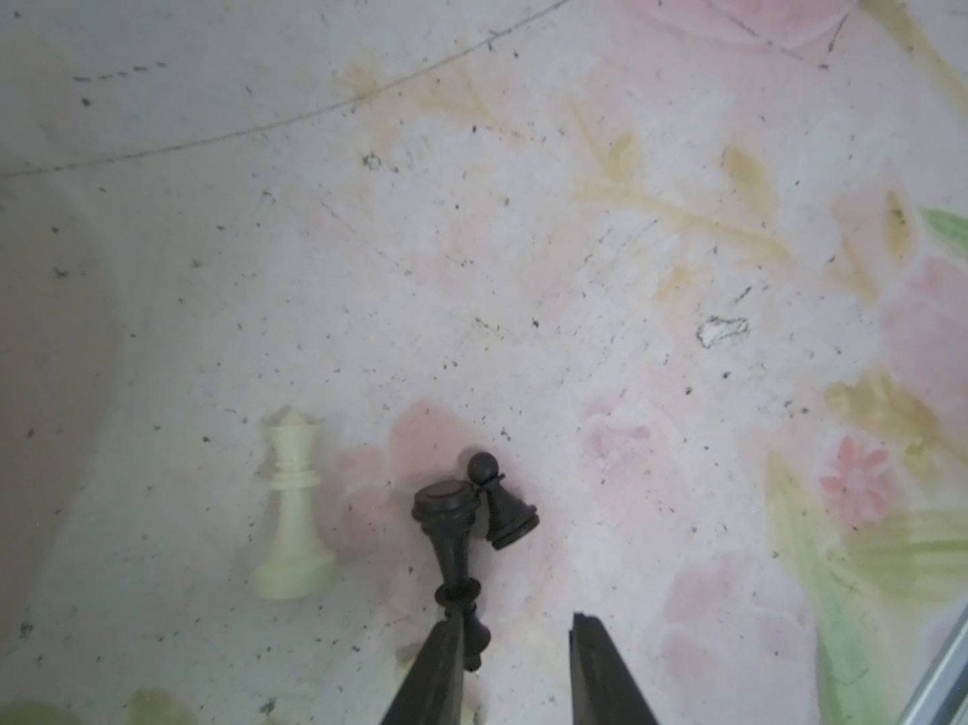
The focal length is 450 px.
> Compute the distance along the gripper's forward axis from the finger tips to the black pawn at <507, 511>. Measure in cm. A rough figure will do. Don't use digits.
Three centimetres.
